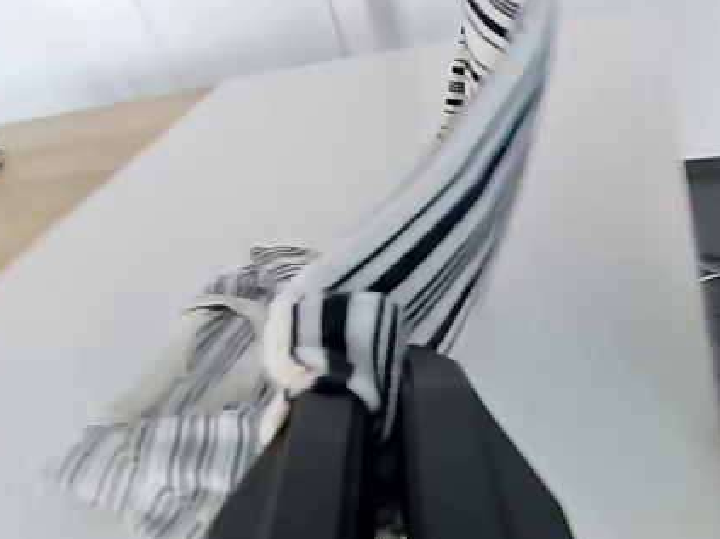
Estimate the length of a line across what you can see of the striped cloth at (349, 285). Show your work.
Real span ≈ 27.5 cm
Endpoints: (151, 536), (552, 29)
Span in pixels = √((552 - 151)² + (536 - 29)²) = 646 px
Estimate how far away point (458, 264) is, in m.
0.124
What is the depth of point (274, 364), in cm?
8.3
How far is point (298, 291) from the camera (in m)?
0.092
